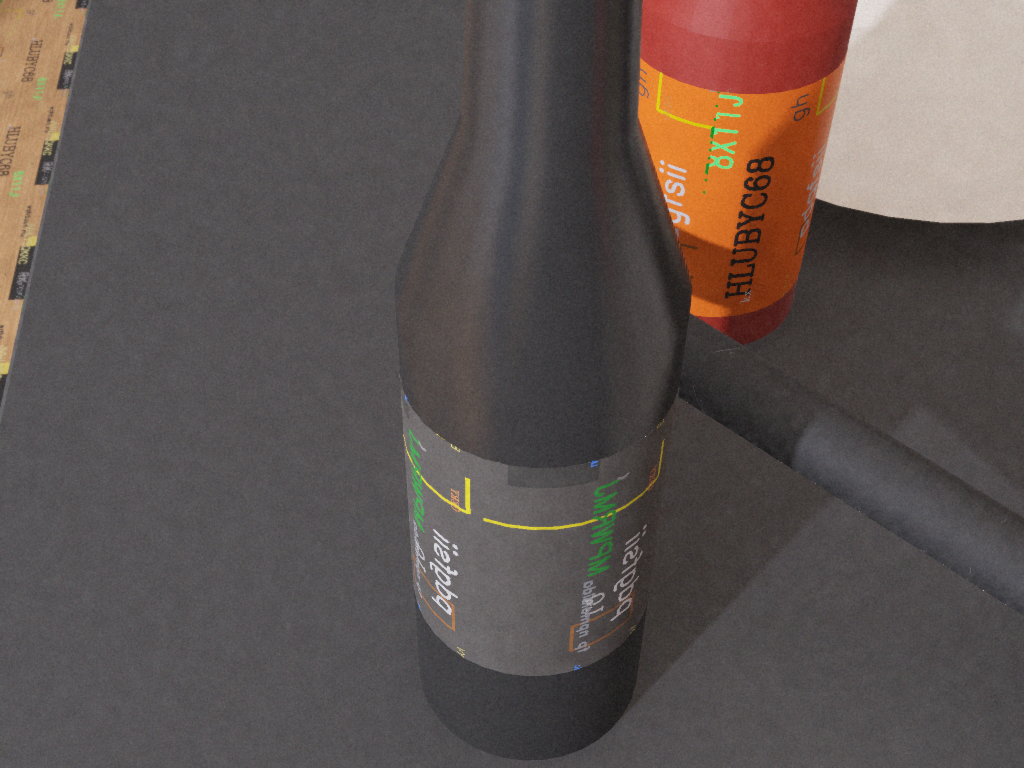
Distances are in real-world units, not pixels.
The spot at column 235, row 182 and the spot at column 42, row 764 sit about 0.25 m from each other.
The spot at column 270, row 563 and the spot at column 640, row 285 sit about 0.19 m from each other.
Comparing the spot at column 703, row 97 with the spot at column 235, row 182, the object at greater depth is the spot at column 235, row 182.
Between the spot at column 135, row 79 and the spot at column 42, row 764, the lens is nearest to the spot at column 42, row 764.
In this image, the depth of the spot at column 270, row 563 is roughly 0.39 m.
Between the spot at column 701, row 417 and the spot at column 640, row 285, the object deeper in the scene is the spot at column 701, row 417.
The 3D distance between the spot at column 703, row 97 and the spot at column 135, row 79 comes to 0.29 m.
